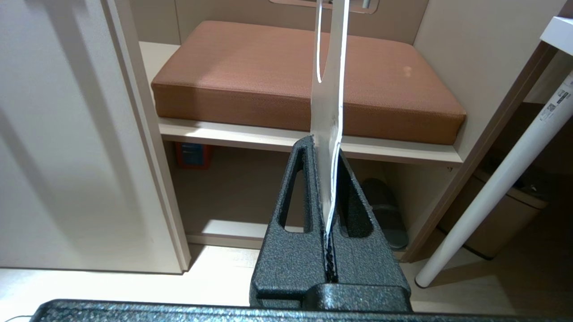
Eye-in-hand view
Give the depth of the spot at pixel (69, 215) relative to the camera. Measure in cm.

64.4

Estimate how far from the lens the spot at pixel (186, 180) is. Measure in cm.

100.0

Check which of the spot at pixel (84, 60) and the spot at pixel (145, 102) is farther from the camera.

spot at pixel (145, 102)

